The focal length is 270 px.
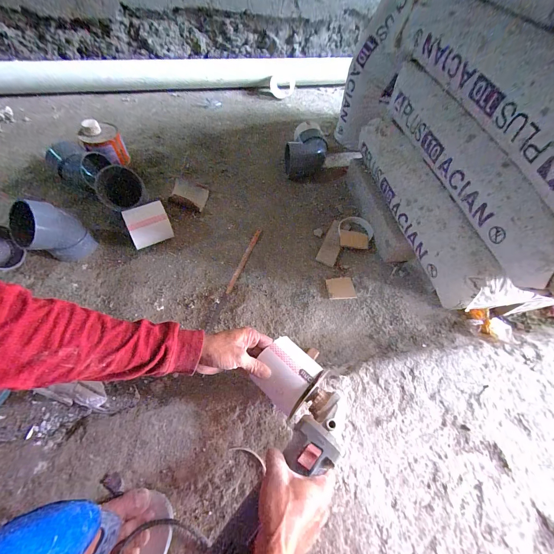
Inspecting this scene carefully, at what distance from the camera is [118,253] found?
65.8 cm

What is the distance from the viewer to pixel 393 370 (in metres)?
0.514

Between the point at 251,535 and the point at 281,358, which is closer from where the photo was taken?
the point at 251,535

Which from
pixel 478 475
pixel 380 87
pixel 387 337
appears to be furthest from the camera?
pixel 380 87

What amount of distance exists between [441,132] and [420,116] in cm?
7.5

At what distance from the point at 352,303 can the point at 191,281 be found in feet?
1.230

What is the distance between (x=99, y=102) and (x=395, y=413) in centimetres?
137.3

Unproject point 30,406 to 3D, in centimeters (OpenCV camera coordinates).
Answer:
(-42.2, 22.2, 46.7)

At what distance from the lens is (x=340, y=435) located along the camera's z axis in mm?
450

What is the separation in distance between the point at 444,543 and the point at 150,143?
117.8 cm

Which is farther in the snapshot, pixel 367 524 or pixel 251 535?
pixel 367 524

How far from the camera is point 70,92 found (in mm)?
1049

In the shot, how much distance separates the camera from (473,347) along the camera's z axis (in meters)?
0.562

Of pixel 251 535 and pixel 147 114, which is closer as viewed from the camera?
pixel 251 535

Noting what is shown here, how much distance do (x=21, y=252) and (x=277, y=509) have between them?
0.729 metres

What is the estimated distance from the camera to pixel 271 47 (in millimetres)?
1290

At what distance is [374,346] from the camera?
57.4cm

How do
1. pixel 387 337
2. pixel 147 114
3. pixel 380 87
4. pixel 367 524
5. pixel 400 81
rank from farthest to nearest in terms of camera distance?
pixel 147 114
pixel 380 87
pixel 400 81
pixel 387 337
pixel 367 524

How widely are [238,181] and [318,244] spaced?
327mm

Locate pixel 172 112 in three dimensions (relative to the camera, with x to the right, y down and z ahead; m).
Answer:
(-0.388, -0.607, 1.011)

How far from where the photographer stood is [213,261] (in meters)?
0.662

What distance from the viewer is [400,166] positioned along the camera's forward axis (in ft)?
2.155

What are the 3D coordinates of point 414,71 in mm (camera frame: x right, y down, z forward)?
(315, -474, 629)
